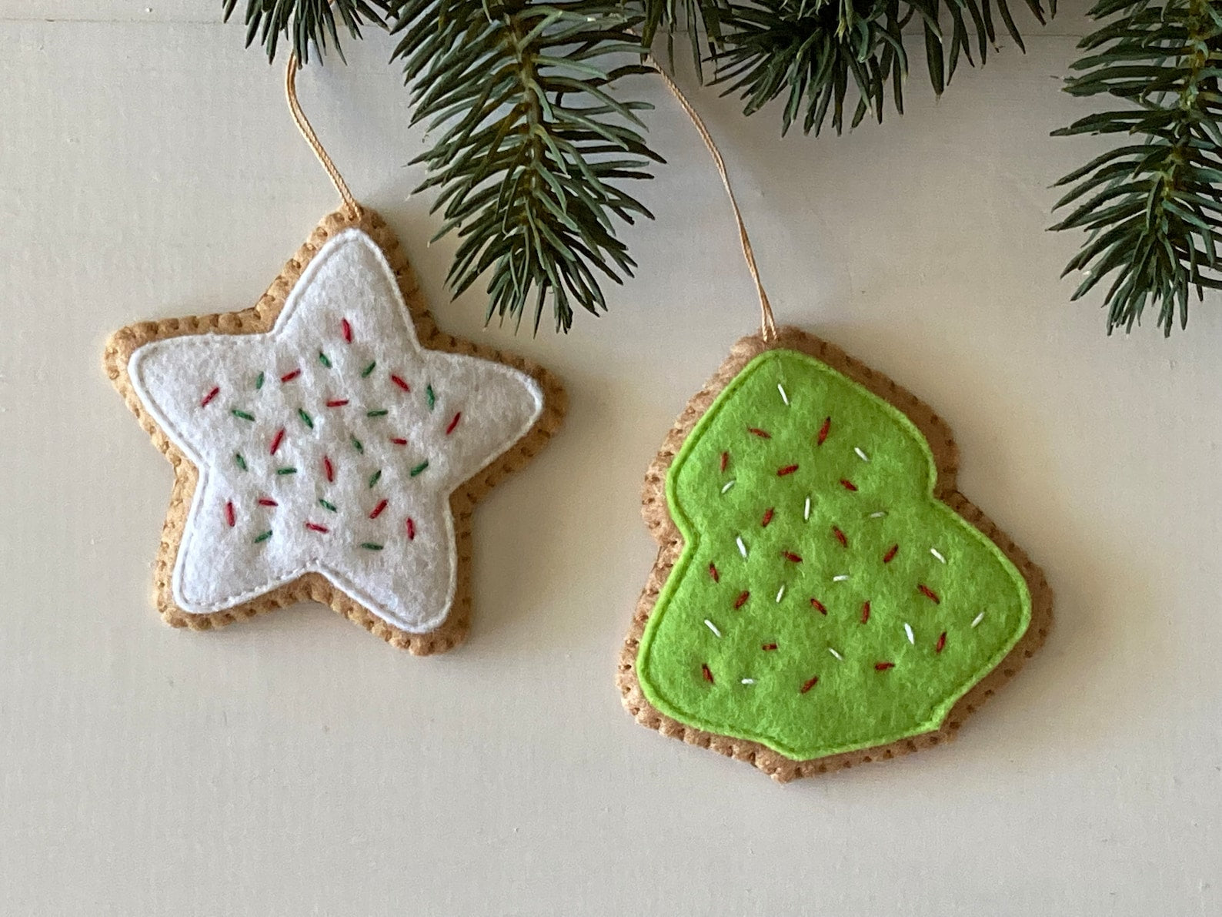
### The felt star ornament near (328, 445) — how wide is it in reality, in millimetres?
approx. 78 millimetres

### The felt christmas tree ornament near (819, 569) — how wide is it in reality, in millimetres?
approx. 73 millimetres

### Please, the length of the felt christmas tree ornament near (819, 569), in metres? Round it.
approx. 0.14 metres

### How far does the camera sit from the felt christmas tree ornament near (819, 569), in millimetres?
approx. 337 millimetres

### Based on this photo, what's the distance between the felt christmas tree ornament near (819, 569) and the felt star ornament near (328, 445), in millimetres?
approx. 100 millimetres

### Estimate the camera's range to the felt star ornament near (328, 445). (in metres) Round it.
approx. 0.33 metres

